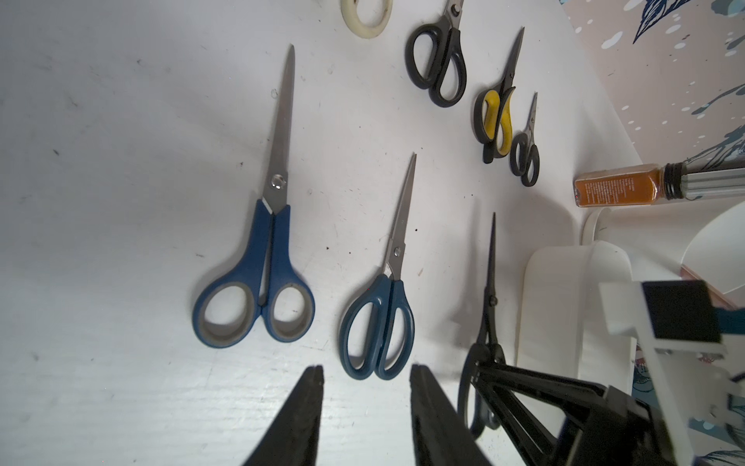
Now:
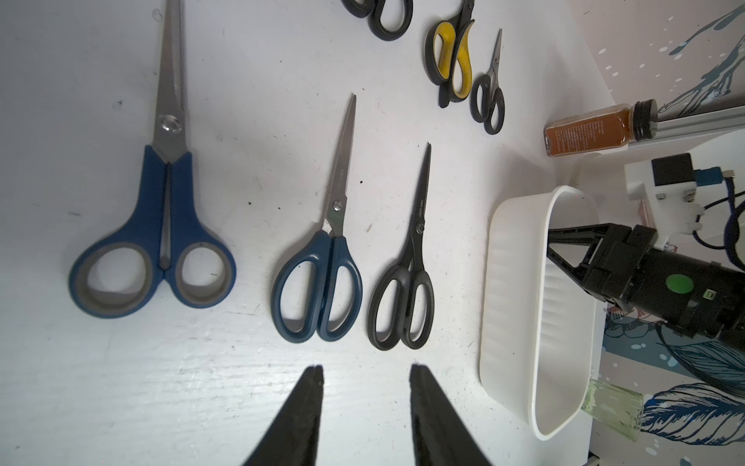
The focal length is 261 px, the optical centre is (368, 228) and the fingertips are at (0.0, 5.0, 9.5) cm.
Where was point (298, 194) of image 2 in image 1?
[365, 240]
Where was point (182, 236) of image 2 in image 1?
[277, 277]
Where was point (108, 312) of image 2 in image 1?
[218, 342]
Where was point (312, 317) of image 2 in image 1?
[372, 355]
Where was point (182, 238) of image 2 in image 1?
[277, 279]
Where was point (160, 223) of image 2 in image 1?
[262, 266]
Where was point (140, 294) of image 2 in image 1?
[242, 328]
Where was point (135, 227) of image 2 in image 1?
[244, 269]
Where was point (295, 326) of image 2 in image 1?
[356, 363]
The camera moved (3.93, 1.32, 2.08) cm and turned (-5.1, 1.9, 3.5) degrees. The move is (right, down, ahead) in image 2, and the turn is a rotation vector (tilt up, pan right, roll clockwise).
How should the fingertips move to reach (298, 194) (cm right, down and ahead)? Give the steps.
In image 1: (365, 240)
Lens distortion: small
Corrected for the turn = (365, 240) rotated by (5.1, -1.9, -3.5) degrees = (356, 217)
Disparity in x = 356 - 298 = 58 px
Pixels from centre = 356 - 368 = -12 px
Depth = (focal length * move right - pixels from centre * move ahead) / disparity = (261 * 3.93 - (-12) * 2.08) / 58 = (1025.73 - (-24.96)) / 58 = 1050.69 / 58 = 18.1 cm
Right of the camera: about -4.8 cm
Down from the camera: about -2.2 cm
From the fingertips = (right, down, depth) - fingertips = (-4.8, -2.2, 18.1) - (0.0, 5.0, 9.5) = (-4.8, -7.2, 8.6) cm
If I closed now, would that point be between the fingertips? no
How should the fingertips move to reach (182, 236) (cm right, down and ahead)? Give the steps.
In image 1: (277, 277)
Lens distortion: small
Corrected for the turn = (277, 277) rotated by (5.1, -1.9, -3.5) degrees = (271, 259)
Disparity in x = 271 - 182 = 89 px
Pixels from centre = 271 - 368 = -97 px
Depth = (focal length * move right - pixels from centre * move ahead) / disparity = (261 * 3.93 - (-97) * 2.08) / 89 = (1025.73 - (-201.76)) / 89 = 1227.49 / 89 = 13.8 cm
Right of the camera = (x - centre x) * depth / focal length = (182 - 368) * 13.8 / 261 = -9.8 cm
Down from the camera = (y - centre y) * depth / focal length = (236 - 228) * 13.8 / 261 = 0.4 cm
From the fingertips = (right, down, depth) - fingertips = (-9.8, 0.4, 13.8) - (0.0, 5.0, 9.5) = (-9.8, -4.6, 4.3) cm
If I closed now, would that point be between the fingertips? no
